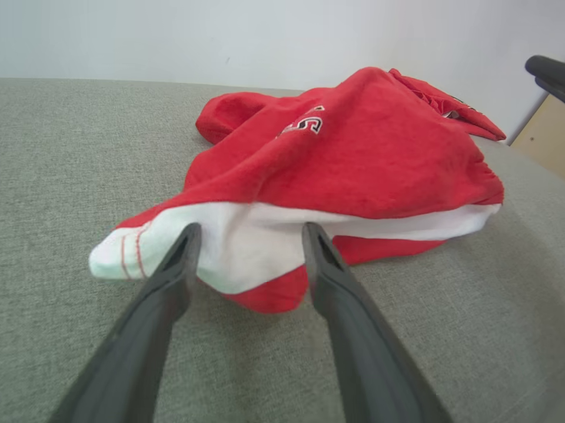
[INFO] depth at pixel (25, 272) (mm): 120
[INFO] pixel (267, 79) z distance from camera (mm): 608
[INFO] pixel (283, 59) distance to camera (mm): 598
